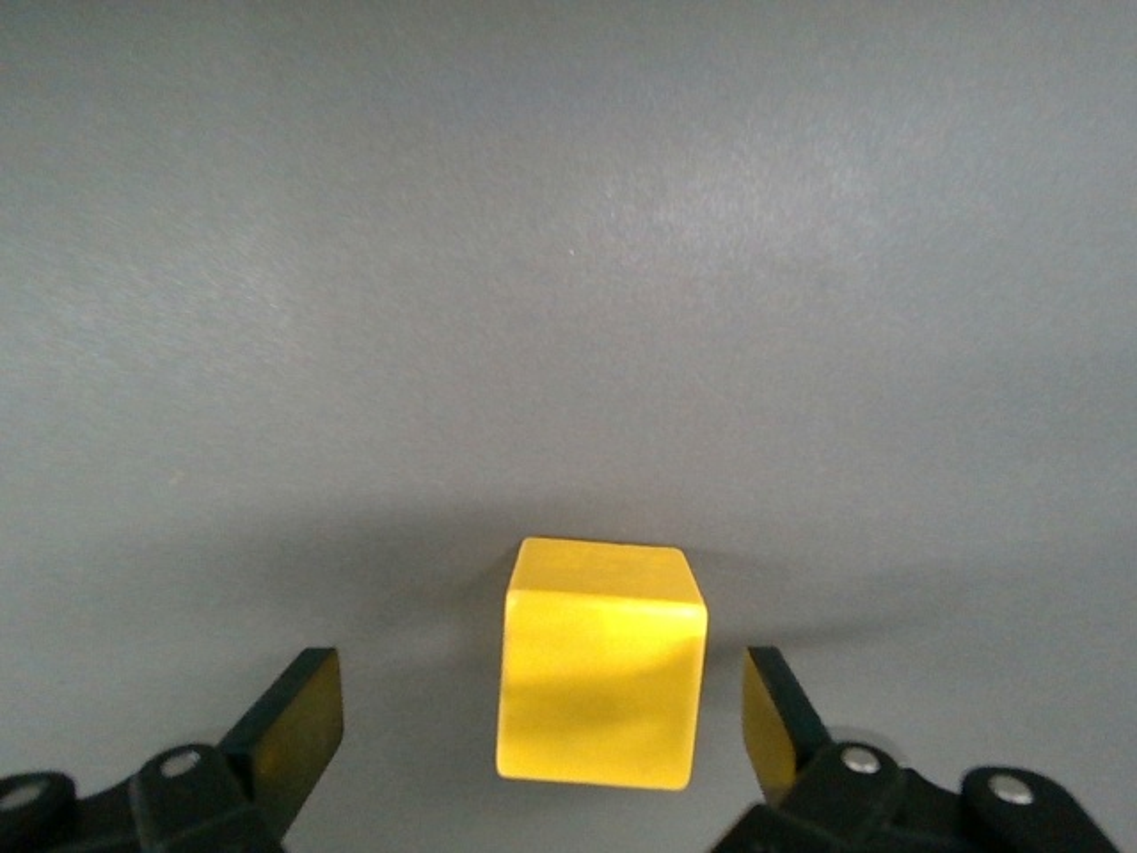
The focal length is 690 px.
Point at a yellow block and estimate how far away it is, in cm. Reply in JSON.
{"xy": [606, 621], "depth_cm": 16.7}
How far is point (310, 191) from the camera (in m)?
0.204
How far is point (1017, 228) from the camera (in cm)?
20.6
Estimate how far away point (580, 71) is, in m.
0.201
